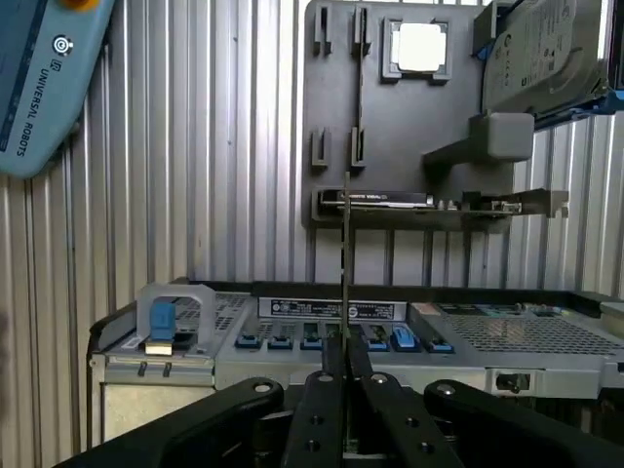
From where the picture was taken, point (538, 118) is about 28.4 centimeters away.
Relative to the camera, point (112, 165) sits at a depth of 37.4 centimeters.
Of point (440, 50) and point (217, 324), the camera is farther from point (440, 50).
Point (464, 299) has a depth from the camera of 37.3 centimeters.
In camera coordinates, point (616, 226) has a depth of 39.1 centimeters.
